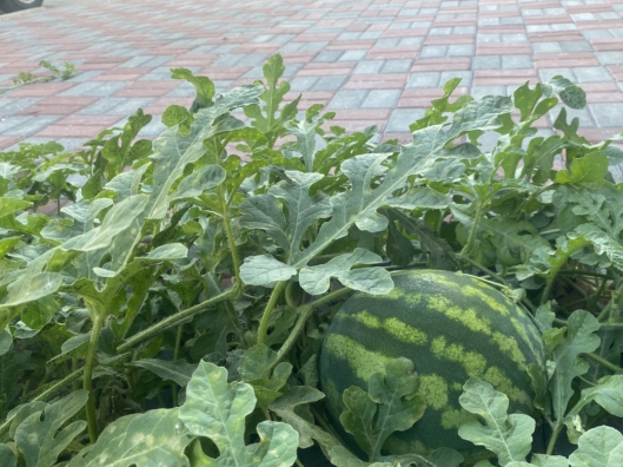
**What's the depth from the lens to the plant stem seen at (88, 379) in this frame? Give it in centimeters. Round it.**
It's roughly 80 centimeters from the lens.

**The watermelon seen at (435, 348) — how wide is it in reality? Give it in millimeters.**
190 millimeters wide.

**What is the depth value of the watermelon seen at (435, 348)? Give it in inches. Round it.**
34 inches.

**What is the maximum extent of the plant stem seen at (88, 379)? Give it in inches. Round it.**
Around 4 inches long.

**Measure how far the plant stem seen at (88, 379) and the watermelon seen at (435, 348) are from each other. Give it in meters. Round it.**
Close to 0.29 meters.

